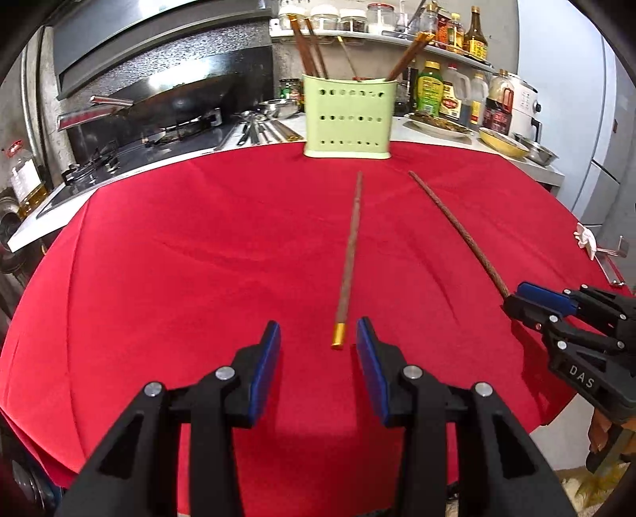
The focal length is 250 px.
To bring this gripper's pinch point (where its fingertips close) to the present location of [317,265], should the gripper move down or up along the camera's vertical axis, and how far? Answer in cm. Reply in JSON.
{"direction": "up", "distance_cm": 3.7}

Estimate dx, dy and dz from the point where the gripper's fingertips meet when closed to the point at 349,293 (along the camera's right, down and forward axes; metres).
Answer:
(0.023, -0.017, 0.045)

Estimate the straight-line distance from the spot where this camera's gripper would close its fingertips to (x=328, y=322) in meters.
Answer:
0.029

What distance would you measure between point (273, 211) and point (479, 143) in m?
0.698

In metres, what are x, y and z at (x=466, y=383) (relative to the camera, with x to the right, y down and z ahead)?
(0.094, 0.073, 0.122)

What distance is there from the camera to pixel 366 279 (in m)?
0.185

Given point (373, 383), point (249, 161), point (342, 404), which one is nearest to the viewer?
point (373, 383)

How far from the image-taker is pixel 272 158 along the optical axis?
36.5 centimetres

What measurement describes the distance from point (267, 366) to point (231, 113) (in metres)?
0.884

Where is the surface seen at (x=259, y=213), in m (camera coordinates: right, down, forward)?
(-0.061, -0.058, 0.250)

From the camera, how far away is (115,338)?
141 millimetres

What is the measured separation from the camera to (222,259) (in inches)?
7.94

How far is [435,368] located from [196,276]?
0.627 ft

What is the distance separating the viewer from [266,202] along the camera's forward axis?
265 millimetres

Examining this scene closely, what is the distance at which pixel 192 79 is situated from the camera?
568 mm

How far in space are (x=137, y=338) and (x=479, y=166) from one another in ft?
1.893

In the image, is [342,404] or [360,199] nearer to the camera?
[342,404]

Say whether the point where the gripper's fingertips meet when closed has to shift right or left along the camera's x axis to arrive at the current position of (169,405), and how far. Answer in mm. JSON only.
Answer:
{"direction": "left", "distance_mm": 49}

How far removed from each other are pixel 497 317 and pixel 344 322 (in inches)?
4.94

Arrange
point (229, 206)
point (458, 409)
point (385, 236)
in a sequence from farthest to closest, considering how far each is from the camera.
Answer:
point (229, 206) > point (385, 236) > point (458, 409)

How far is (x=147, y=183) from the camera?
33.8 cm

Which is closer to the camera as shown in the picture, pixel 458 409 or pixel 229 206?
pixel 458 409

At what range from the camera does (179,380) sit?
4.95 inches

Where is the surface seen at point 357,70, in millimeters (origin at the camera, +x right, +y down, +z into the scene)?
(141, -688, 644)

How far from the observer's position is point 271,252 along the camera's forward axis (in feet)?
0.678

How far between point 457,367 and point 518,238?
20.9 cm

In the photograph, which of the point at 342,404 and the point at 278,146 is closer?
the point at 342,404
